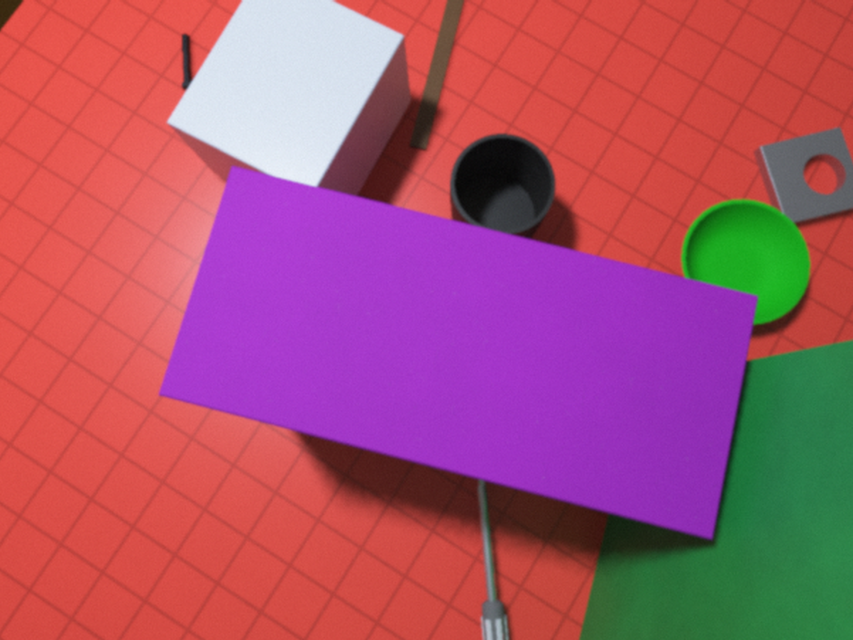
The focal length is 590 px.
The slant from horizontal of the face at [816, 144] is 0°.
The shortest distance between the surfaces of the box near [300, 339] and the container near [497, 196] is 33 mm.
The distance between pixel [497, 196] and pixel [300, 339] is 227 mm.
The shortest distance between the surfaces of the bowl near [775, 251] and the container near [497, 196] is 96 mm.
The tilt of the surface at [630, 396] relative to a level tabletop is 0°.
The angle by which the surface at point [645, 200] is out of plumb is 90°.
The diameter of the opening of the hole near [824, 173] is 30 mm.
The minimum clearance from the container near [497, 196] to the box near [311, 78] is 63 mm.
